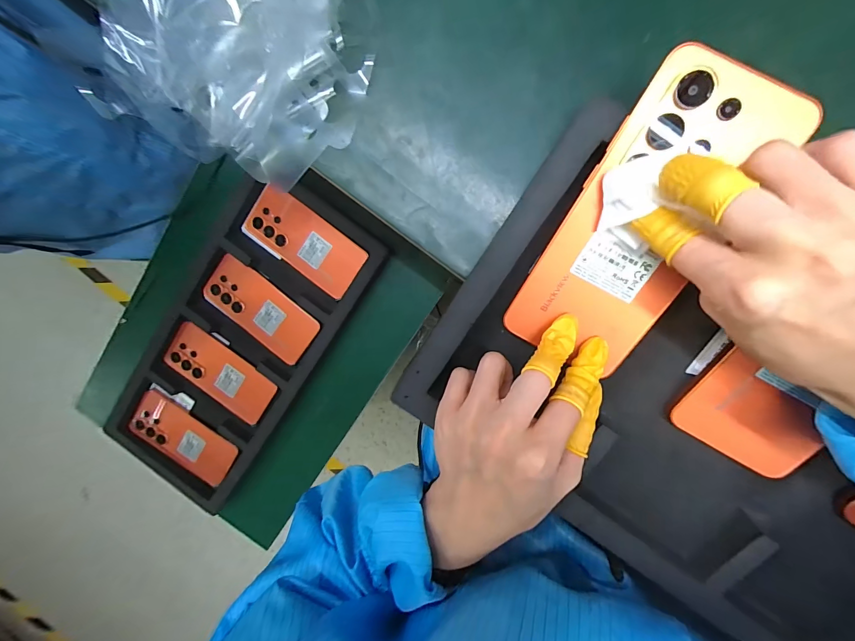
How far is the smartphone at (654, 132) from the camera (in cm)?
20.2
